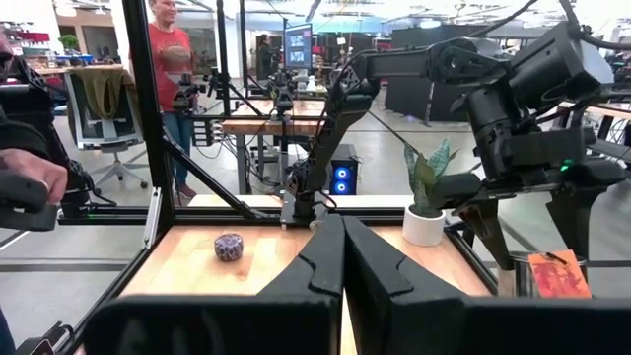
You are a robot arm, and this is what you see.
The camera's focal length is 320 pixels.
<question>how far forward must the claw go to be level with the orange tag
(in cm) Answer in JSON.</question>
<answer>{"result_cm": 14.2}</answer>
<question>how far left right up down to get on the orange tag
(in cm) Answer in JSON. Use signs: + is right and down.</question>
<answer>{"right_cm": 21.0, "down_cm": 13.0}</answer>
